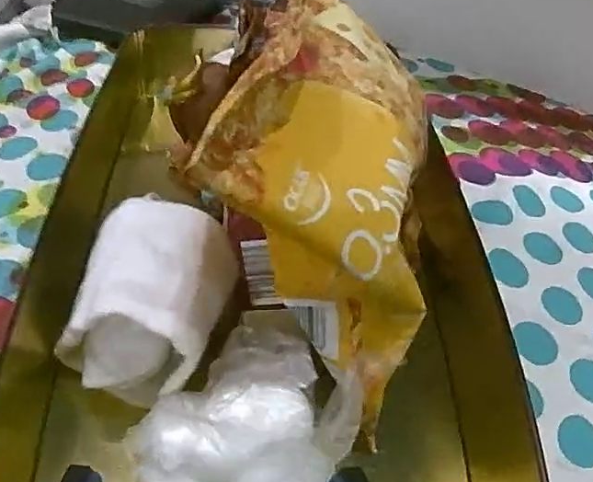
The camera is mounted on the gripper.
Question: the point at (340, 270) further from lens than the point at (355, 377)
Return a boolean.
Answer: false

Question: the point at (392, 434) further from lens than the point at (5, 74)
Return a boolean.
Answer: false

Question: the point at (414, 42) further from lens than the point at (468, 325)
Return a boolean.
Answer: true

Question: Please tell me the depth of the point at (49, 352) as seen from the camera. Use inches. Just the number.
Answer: 7.2

